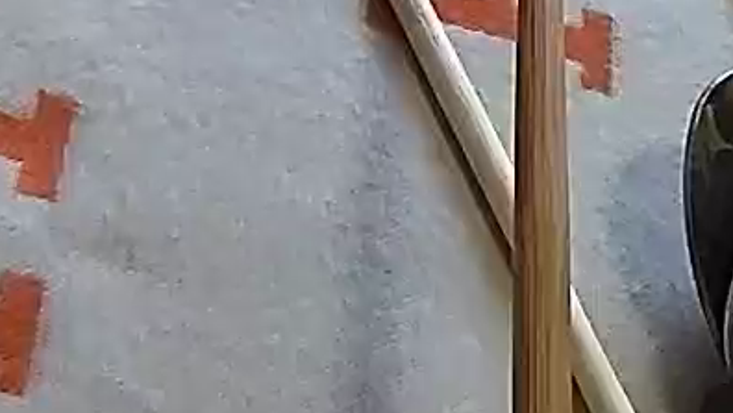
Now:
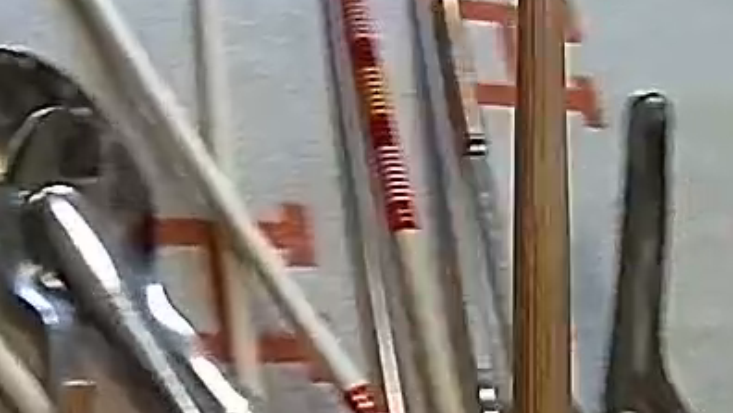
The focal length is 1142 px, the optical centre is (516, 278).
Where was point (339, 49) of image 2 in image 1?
out of view
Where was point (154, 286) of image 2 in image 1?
out of view
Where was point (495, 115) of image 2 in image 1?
out of view
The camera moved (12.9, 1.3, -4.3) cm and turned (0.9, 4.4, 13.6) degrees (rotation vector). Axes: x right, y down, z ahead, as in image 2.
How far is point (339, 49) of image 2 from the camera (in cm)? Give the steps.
Match in image 1: out of view, so can't triangulate
Depth by eye ≈ 28.8 cm
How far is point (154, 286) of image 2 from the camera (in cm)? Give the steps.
Match in image 1: out of view, so can't triangulate
Depth by eye ≈ 23.9 cm
